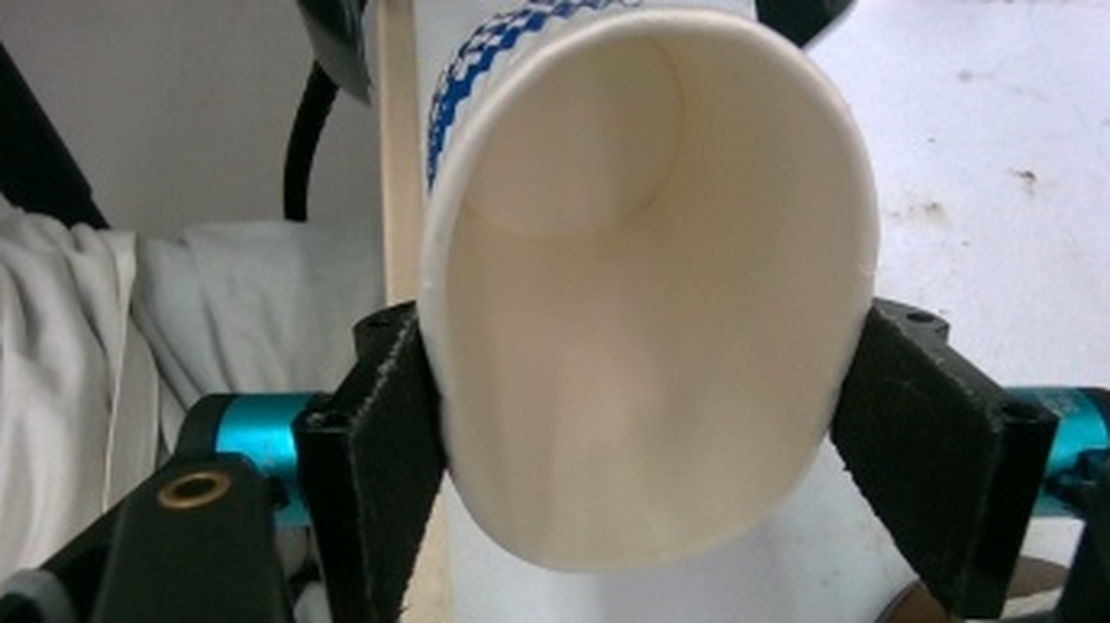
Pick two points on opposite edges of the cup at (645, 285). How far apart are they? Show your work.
Real size: about 6.2 cm
Edge pixels: (421, 285), (869, 285)
Apparent size = 869 - 421 = 448 px
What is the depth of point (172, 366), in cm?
32.2
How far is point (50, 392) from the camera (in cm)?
26.2
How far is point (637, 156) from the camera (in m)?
0.162
